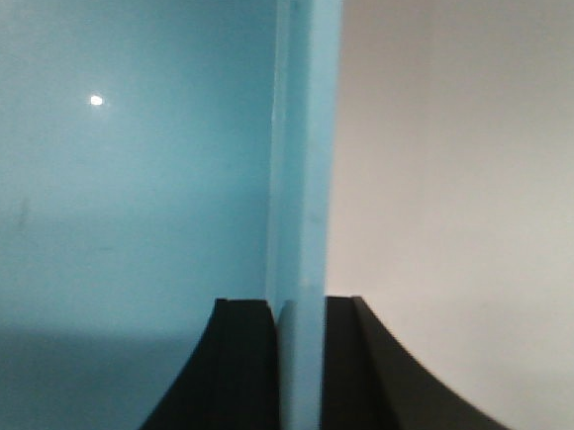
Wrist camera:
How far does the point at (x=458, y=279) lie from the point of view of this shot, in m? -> It's about 0.238 m away.
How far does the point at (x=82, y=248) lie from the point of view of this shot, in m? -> It's about 0.188 m away.
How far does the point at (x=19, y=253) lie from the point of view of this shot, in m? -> It's about 0.185 m away.
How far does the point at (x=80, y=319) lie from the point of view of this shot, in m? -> It's about 0.193 m away.
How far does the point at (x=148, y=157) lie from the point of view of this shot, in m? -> It's about 0.172 m away.
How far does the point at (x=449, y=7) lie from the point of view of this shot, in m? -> It's about 0.218 m away.
